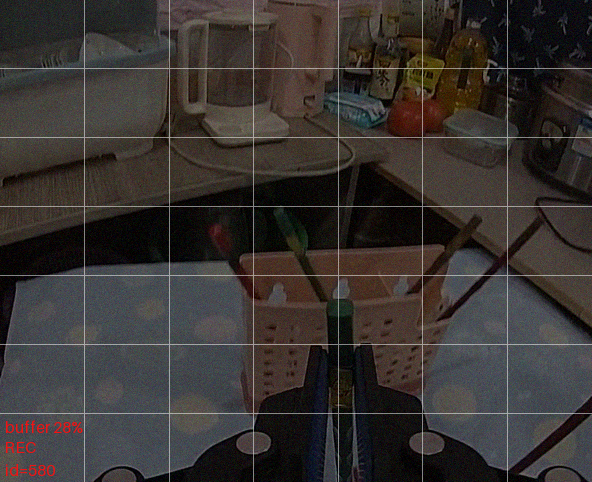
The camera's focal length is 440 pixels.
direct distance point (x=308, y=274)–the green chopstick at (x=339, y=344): 21.1 cm.
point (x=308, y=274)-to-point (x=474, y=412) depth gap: 7.4 cm.
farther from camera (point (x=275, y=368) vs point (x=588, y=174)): Point (x=588, y=174).
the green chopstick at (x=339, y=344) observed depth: 11.9 cm.
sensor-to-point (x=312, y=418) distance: 8.8 cm.
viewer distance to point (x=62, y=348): 43.2 cm.
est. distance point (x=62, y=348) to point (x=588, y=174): 93.6 cm.
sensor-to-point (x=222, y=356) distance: 45.2 cm.
